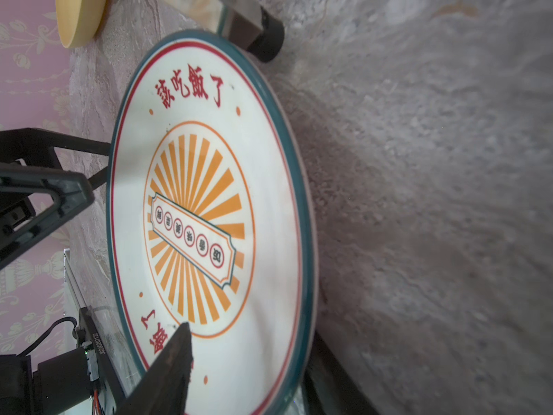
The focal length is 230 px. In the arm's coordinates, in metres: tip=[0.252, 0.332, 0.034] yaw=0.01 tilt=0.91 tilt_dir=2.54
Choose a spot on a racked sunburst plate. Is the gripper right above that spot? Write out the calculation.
Racked sunburst plate: pixel (212, 251)
Spot straight below the gripper: (254, 327)
Offset right in the image ≈ -0.034 m
Offset up in the image ≈ 0.025 m
Image right, in the arm's axes = (cos(yaw), sin(yaw)) = (cos(0.01), sin(0.01)) = (1.000, 0.010)
Image up, in the arm's axes = (-sin(yaw), cos(yaw)) = (-0.010, 1.000)
Move = offset right × image right + offset up × image up = -0.034 × (1.000, 0.010) + 0.025 × (-0.010, 1.000) = (-0.034, 0.025) m
Target = tip + move = (0.252, 0.332) + (-0.034, 0.025) = (0.218, 0.357) m
Distance to move = √((-0.034)² + 0.025²) = 0.042 m
Lined up (within 0.02 m)? 0.042 ≥ 0.02, so no
